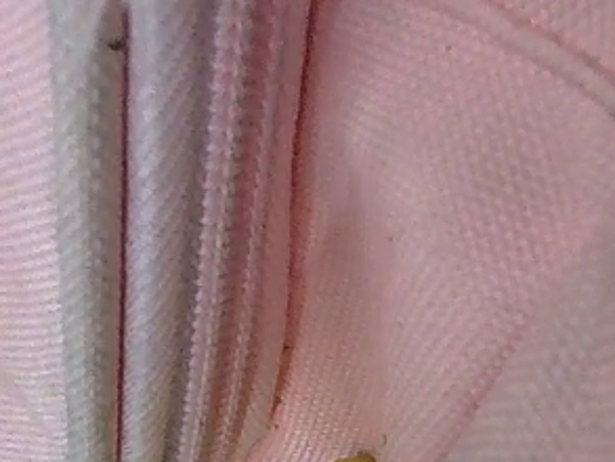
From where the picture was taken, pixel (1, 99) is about 0.093 m away.
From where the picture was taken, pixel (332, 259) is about 0.086 m away.
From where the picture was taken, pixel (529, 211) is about 0.063 m away.
